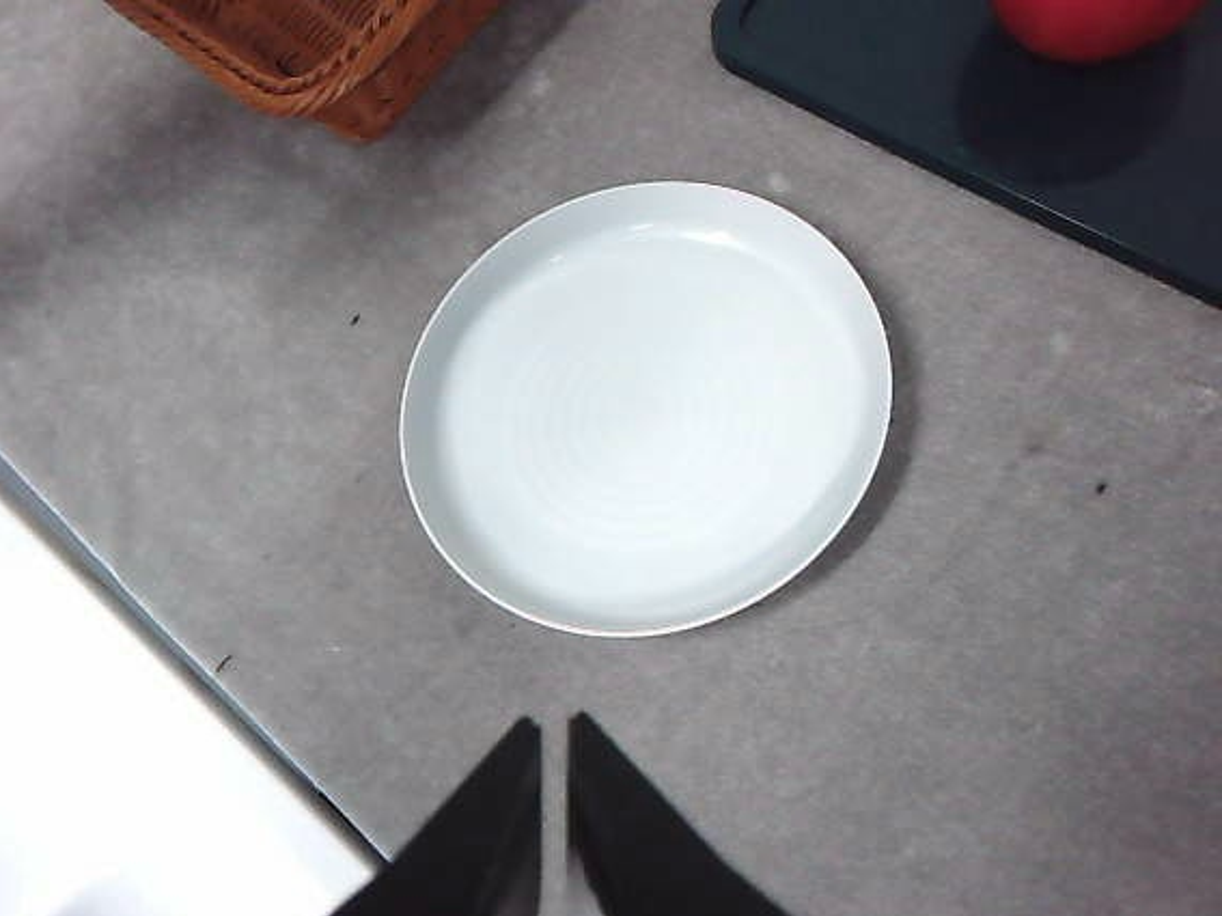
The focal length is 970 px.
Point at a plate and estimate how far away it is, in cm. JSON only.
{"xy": [647, 406], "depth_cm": 37.5}
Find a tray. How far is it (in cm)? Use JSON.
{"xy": [1052, 130], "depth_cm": 36.4}
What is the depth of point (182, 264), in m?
0.469
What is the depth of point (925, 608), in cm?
32.7
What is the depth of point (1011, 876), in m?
0.296
